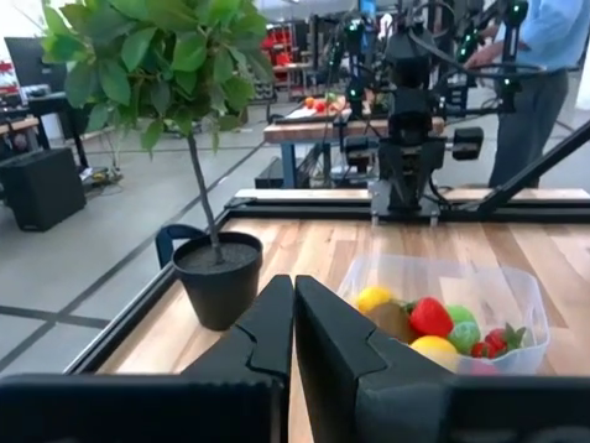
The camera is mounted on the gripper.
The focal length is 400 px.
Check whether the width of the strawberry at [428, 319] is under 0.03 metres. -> No
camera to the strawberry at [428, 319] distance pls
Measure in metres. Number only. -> 0.417
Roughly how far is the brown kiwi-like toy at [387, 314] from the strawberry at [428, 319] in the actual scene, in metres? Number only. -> 0.042
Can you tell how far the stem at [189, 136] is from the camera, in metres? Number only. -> 0.415
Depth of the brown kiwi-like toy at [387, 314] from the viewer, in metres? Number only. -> 0.436
